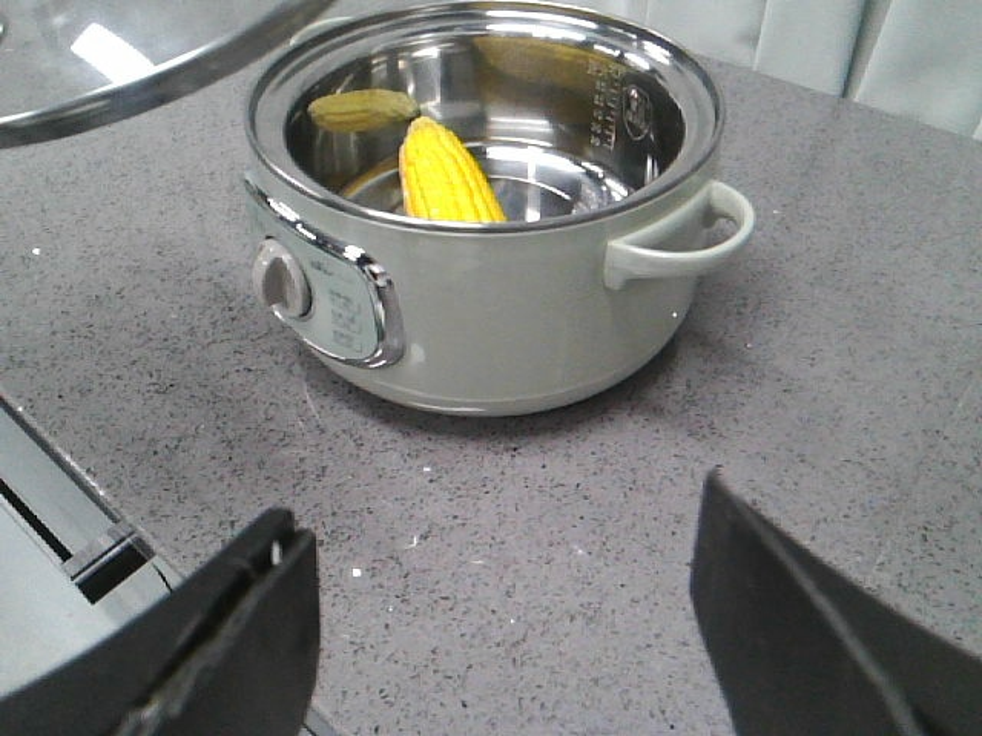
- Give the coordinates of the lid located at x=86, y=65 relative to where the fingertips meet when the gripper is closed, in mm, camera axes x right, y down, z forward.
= -131, -124, 128
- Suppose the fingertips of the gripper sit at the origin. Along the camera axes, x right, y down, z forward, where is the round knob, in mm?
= -99, -63, 239
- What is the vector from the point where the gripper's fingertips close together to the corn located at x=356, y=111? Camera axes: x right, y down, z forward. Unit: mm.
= -79, -173, 330
